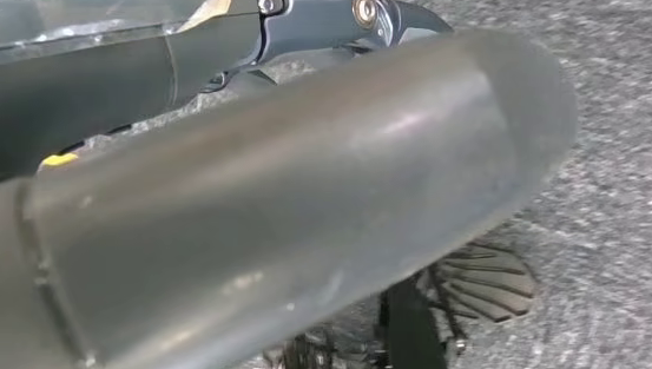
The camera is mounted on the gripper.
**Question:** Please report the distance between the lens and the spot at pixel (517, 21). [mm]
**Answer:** 201

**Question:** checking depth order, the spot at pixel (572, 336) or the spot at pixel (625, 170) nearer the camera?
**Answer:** spot at pixel (625, 170)

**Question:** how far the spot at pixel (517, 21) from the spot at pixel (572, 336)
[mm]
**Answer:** 148

